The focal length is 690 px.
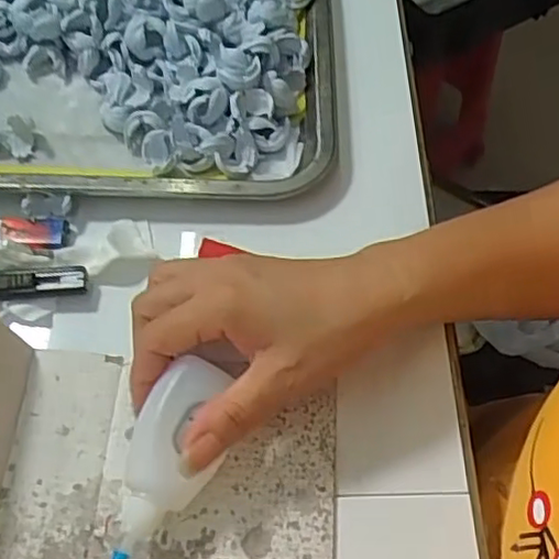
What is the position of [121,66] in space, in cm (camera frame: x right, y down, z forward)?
(-9.8, -13.3, 44.9)

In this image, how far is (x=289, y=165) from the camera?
42.8 centimetres

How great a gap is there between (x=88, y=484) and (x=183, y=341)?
0.08 meters

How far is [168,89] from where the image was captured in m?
0.43

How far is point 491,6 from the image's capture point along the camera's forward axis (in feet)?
2.88

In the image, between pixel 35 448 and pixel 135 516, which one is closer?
pixel 135 516

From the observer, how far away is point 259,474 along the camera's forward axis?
0.33 m

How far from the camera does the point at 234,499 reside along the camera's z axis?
321 millimetres

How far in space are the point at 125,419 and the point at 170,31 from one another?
0.790ft

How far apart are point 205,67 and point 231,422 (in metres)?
0.24

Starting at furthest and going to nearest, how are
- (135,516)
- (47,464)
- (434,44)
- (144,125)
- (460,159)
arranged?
(460,159)
(434,44)
(144,125)
(47,464)
(135,516)

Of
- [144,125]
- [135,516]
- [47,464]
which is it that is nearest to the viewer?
[135,516]

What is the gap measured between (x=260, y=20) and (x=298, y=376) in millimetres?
248

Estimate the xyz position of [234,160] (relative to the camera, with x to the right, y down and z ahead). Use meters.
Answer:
(-0.027, -0.072, 0.427)

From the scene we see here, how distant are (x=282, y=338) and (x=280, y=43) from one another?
229mm

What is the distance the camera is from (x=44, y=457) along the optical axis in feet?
1.08

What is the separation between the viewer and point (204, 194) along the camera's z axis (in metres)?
0.40

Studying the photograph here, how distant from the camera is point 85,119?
44.3 cm

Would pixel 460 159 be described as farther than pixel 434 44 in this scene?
Yes

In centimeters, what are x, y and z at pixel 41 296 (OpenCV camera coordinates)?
(-12.6, 1.0, 37.3)

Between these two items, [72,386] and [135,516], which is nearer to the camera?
[135,516]

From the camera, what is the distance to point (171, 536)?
0.31 metres

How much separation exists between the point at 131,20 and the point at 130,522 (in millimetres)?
313
